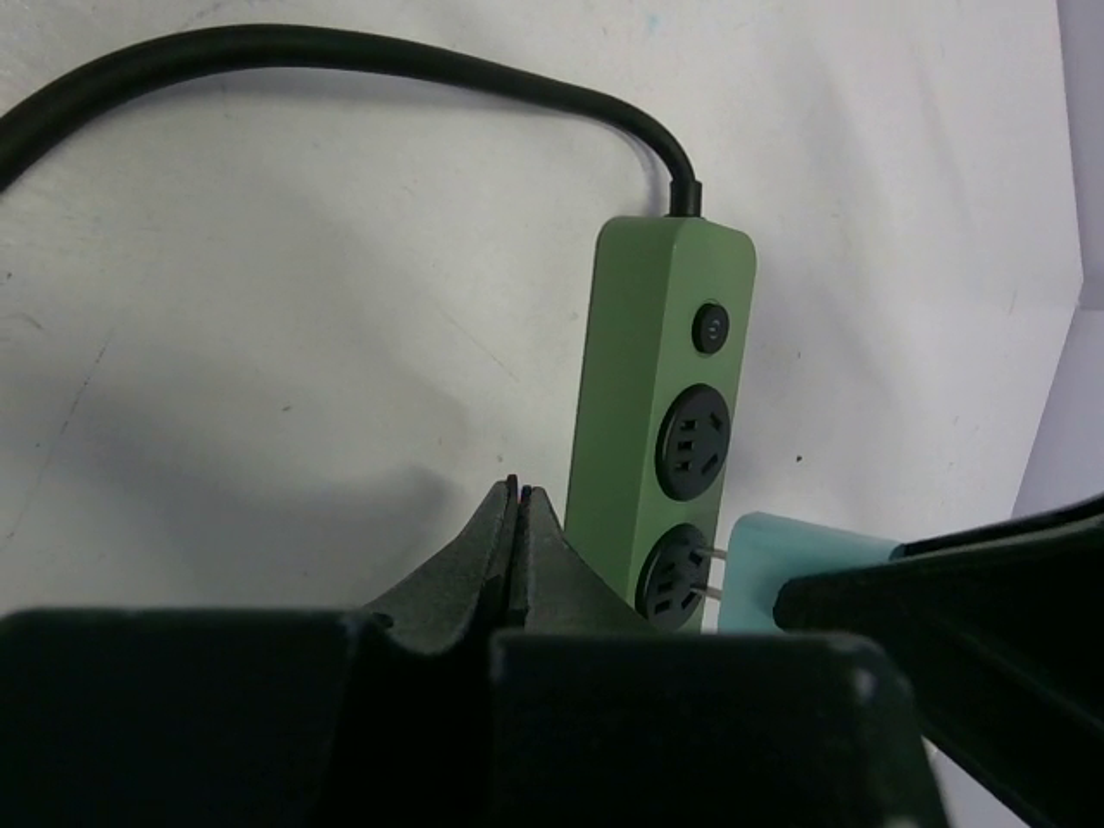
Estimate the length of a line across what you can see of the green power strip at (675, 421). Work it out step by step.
Physical span ~ 4.9 cm
Edges: (577, 409), (730, 429)
Apparent span = sqrt((730 - 577)**2 + (429 - 409)**2) = 154 px
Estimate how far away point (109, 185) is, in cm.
11.8
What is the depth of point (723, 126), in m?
0.237
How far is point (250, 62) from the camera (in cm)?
12.6
